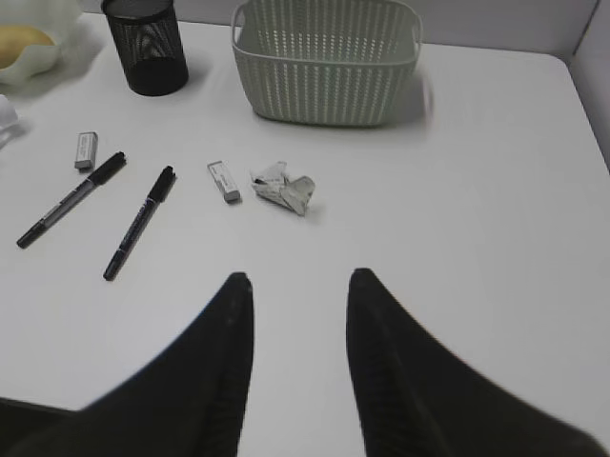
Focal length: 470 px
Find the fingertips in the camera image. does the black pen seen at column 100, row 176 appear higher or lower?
higher
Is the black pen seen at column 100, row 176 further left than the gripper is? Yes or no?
yes
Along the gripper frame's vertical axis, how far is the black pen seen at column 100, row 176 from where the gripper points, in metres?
down 0.094 m
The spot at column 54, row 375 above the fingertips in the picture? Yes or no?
no
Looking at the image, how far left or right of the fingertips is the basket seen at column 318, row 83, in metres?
right 0.025 m
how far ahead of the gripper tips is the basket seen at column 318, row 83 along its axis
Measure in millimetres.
408 mm
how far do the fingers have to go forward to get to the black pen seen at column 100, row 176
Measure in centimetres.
36.0 cm
